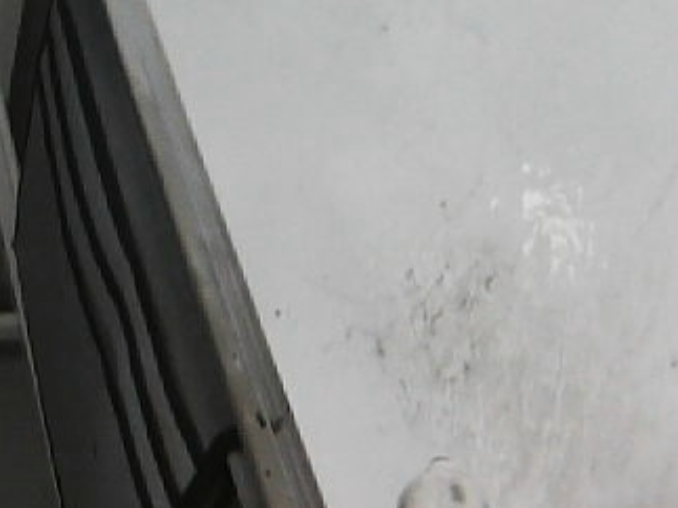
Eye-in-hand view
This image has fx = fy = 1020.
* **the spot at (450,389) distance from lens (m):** 0.333
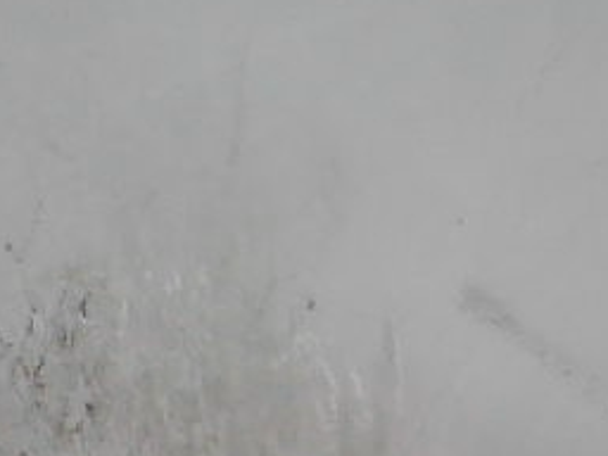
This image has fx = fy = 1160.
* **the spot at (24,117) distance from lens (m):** 0.363
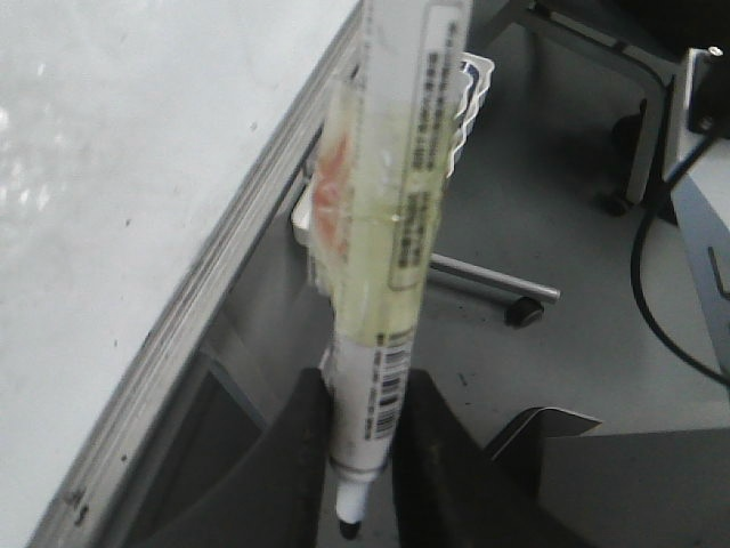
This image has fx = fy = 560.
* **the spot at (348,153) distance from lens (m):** 0.091
